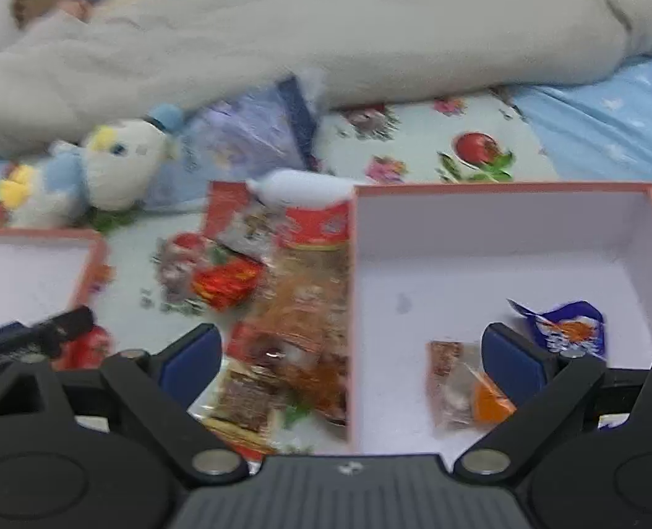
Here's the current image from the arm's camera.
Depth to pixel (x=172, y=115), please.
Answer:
Around 589 millimeters.
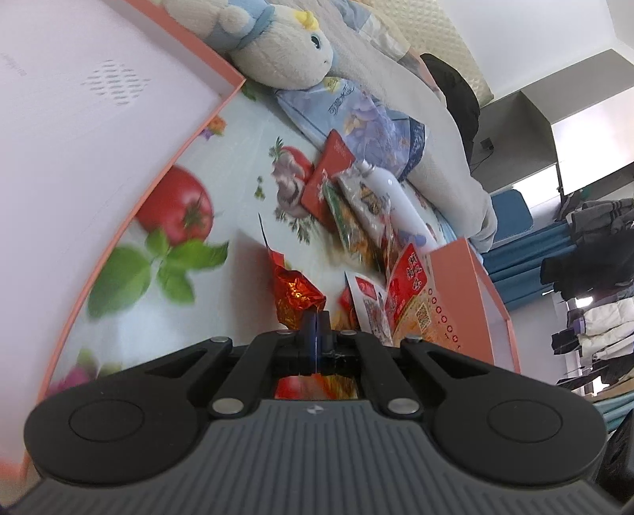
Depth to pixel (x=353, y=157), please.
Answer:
Around 410 millimeters.
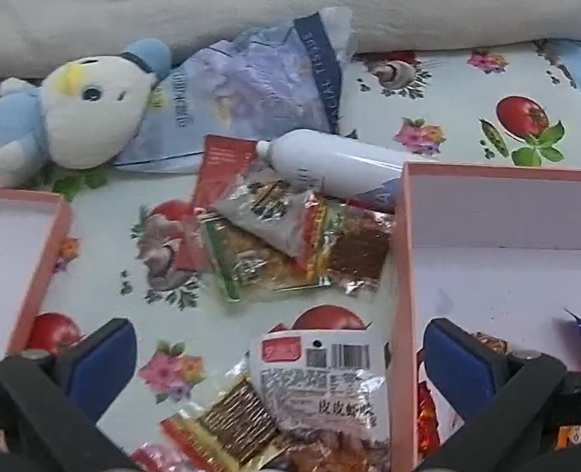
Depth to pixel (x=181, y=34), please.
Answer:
Around 596 millimeters.
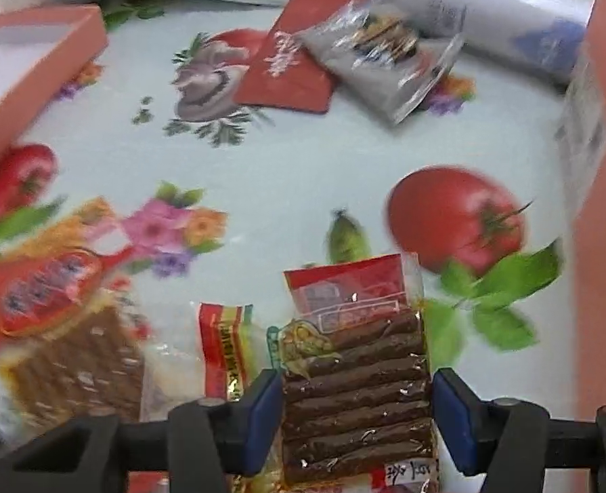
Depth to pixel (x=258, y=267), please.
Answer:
Around 222 millimeters.
